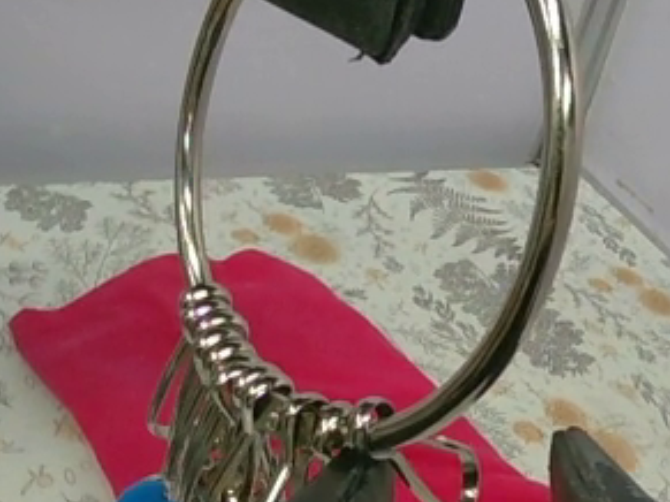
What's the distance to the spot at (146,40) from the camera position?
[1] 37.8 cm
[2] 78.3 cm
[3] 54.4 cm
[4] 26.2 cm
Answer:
2
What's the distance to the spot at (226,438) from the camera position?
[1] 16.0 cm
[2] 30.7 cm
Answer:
1
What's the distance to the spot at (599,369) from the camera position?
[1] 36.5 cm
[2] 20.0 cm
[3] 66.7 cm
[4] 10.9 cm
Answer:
3
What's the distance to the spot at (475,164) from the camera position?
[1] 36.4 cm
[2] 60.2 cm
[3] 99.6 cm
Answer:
3
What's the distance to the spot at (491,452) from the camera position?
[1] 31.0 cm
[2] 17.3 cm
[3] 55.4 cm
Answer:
3
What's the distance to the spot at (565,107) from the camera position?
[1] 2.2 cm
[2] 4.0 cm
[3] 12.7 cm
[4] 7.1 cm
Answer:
3
